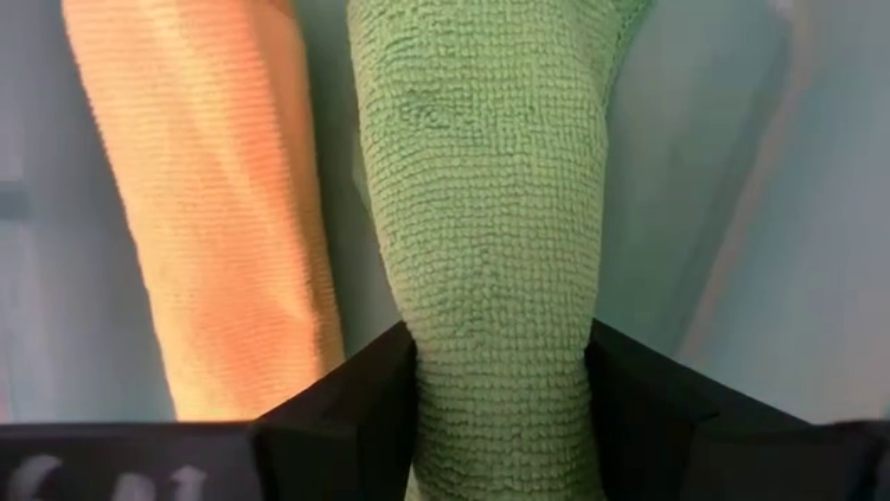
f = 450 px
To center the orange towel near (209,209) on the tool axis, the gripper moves 7.0cm to the left and 2.8cm up.
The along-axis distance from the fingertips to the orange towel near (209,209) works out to 1.2cm.
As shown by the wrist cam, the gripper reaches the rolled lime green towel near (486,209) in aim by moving up.
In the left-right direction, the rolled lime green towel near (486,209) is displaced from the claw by 0.3cm to the left.
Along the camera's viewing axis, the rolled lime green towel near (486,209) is 8.4cm out.
